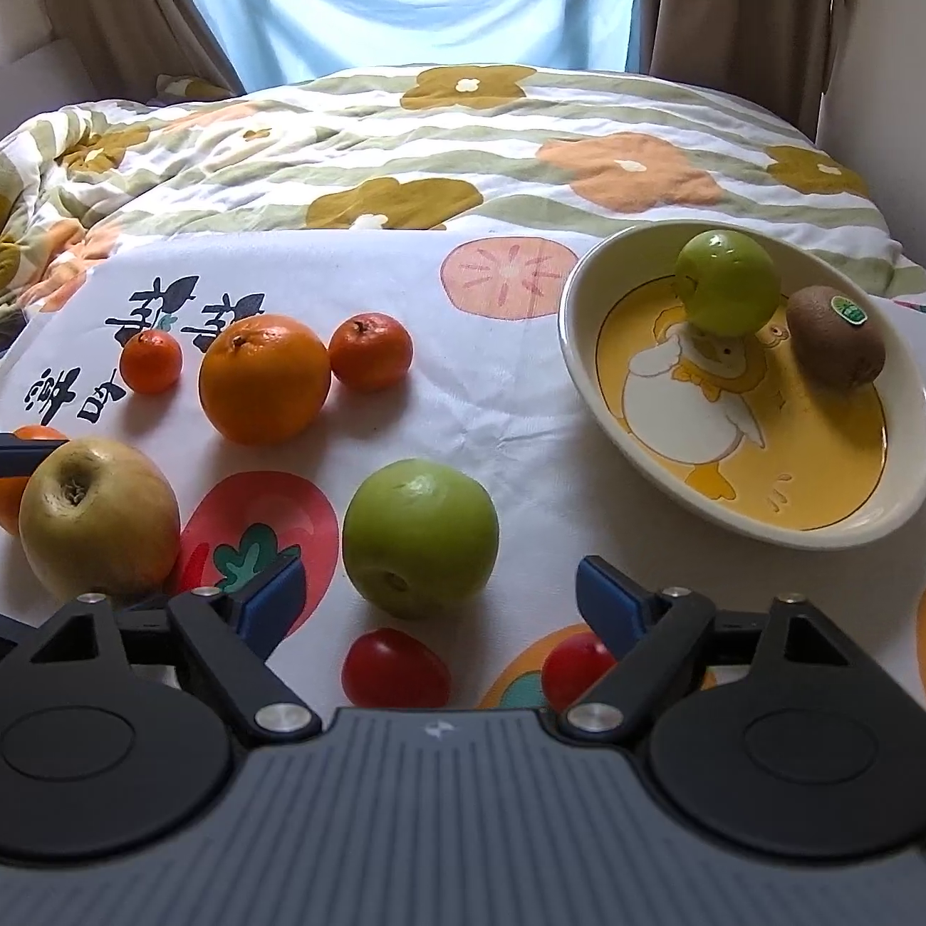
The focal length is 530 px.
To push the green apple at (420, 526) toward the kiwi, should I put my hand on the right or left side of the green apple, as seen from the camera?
left
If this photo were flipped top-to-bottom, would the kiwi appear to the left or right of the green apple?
right
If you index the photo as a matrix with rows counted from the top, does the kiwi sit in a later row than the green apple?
no
